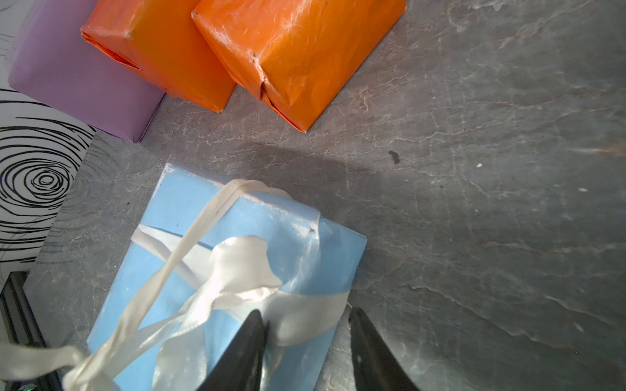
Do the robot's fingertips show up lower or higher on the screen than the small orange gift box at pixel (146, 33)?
lower

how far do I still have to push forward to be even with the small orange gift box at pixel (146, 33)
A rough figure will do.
~17 centimetres

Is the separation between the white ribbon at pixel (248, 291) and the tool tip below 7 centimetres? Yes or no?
yes

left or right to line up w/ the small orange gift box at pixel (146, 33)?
left

